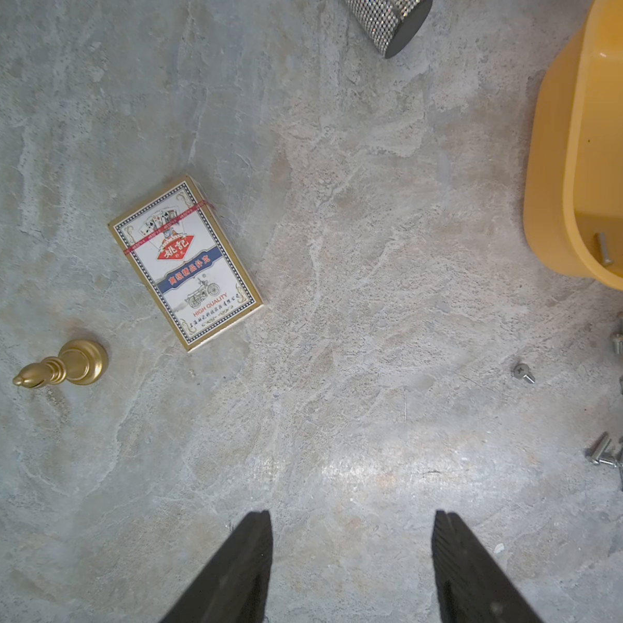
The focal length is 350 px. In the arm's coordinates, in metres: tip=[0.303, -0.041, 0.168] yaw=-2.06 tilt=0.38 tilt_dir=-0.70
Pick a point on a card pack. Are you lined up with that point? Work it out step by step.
Card pack: at (185, 263)
Going straight down, the gripper lands at: (340, 376)
Offset right in the image: about -0.095 m
Offset up in the image: about 0.074 m
Image right, in the arm's axes = (cos(yaw), sin(yaw)) = (cos(-2.06), sin(-2.06)) = (-0.470, -0.883)
Image up, in the arm's axes = (-sin(yaw), cos(yaw)) = (0.883, -0.470)
Move = offset right * image right + offset up * image up = -0.095 * (-0.470, -0.883) + 0.074 * (0.883, -0.470) = (0.110, 0.049) m
Target = tip + move = (0.303, -0.041) + (0.110, 0.049) = (0.413, 0.008) m
Length of the move = sqrt(0.110^2 + 0.049^2) = 0.120 m
Lined up (within 0.02 m)? 0.120 >= 0.02, so no
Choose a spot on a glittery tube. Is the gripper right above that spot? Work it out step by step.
Glittery tube: at (390, 22)
Going straight down, the gripper lands at: (340, 376)
Offset right in the image: about 0.029 m
Offset up in the image: about 0.198 m
Image right, in the arm's axes = (cos(yaw), sin(yaw)) = (cos(-2.06), sin(-2.06)) = (-0.470, -0.883)
Image up, in the arm's axes = (-sin(yaw), cos(yaw)) = (0.883, -0.470)
Move = offset right * image right + offset up * image up = 0.029 * (-0.470, -0.883) + 0.198 * (0.883, -0.470) = (0.161, -0.119) m
Target = tip + move = (0.303, -0.041) + (0.161, -0.119) = (0.464, -0.160) m
Length of the move = sqrt(0.161^2 + (-0.119)^2) = 0.200 m
Lined up (within 0.02 m)? 0.200 >= 0.02, so no
